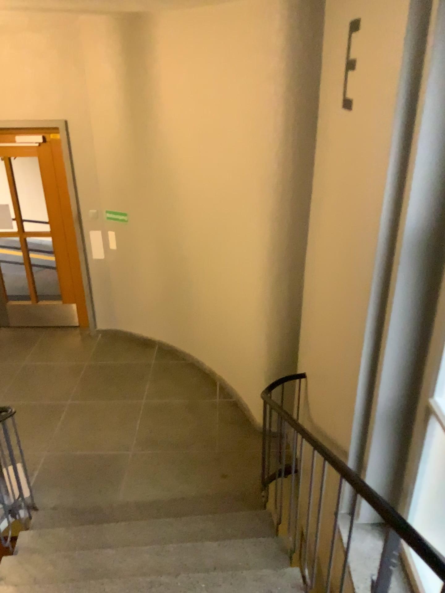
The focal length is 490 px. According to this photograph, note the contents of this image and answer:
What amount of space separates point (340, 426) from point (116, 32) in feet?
13.2

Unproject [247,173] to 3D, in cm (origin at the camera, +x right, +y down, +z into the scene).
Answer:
(20, -89, 373)

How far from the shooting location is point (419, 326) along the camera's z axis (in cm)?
207

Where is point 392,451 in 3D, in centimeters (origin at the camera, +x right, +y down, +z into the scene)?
(82, 78, 235)

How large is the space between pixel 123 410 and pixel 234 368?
112cm

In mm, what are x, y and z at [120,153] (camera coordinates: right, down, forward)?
(-1022, -1388, 4949)

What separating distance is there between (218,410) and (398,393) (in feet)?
8.64

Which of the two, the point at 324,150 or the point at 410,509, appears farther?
the point at 324,150

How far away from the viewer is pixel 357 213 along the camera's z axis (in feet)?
7.38

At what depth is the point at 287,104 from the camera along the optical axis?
10.4ft

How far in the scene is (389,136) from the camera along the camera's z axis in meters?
1.78

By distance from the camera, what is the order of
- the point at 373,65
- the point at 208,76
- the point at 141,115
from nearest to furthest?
the point at 373,65
the point at 208,76
the point at 141,115

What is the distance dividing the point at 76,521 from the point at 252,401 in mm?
1748

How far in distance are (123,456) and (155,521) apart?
0.97 metres

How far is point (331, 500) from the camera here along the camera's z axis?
2211mm

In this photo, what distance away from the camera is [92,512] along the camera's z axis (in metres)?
3.35

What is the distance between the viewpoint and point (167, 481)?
3.78 meters

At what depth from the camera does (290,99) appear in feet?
10.4

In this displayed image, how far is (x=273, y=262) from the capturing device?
3621 millimetres

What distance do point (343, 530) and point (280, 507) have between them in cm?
57

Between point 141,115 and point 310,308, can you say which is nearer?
point 310,308

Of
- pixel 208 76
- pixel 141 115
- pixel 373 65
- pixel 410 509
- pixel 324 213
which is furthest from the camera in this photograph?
pixel 141 115

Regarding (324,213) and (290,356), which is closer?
(324,213)
